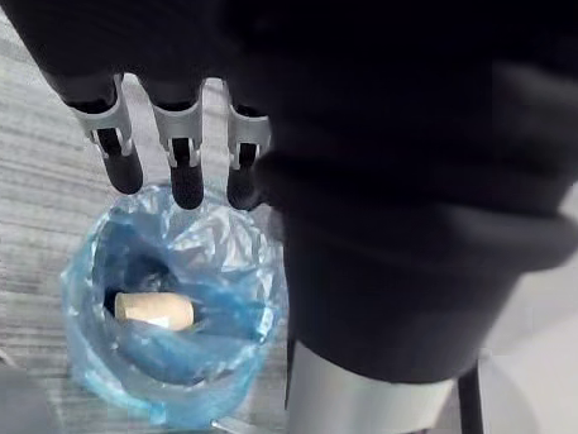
how much further back is the surface at column 10, row 36 compared to the blue bag at column 176, row 315
3.7 inches
which of the surface at column 501, row 384 and the surface at column 349, row 414 does the camera see from farther away
the surface at column 501, row 384
Which is farther away in this picture, the surface at column 15, row 409 or the surface at column 79, row 81?
the surface at column 15, row 409
Estimate the distance from the camera to the surface at column 545, row 313.
33.7 inches
